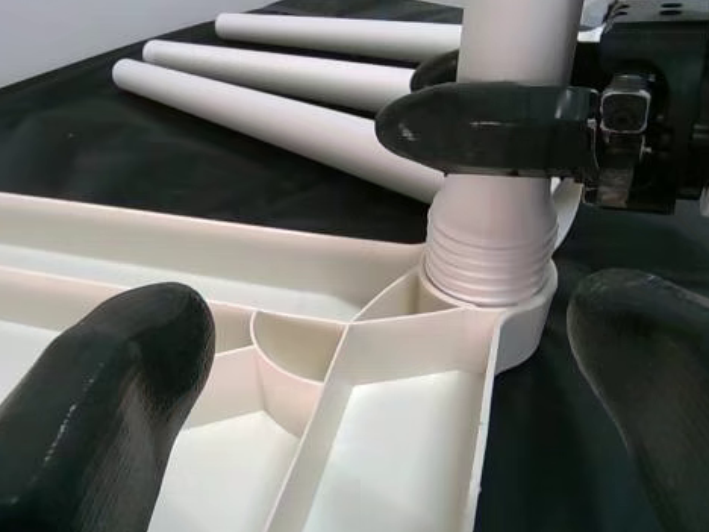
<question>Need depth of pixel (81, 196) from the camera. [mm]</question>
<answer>362 millimetres</answer>
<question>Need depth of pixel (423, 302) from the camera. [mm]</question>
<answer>242 millimetres</answer>
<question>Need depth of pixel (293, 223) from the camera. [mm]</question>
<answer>333 millimetres</answer>
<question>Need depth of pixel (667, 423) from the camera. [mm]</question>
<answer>79 millimetres</answer>
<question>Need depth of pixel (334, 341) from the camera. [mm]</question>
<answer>226 millimetres</answer>
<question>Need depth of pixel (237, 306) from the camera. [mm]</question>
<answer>233 millimetres</answer>
